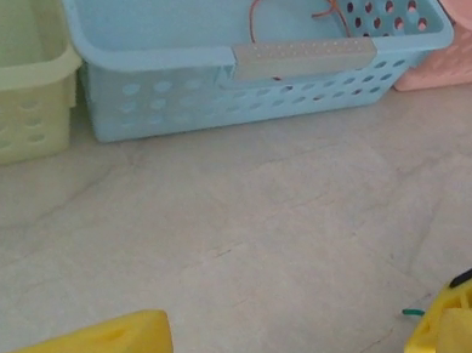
Say how the jaws should travel, in their own frame, to arrive at the blue basket at [138, 7]. [mm] A rough figure will do.
That's 106 millimeters to the left, 22 millimeters up and 254 millimeters forward.
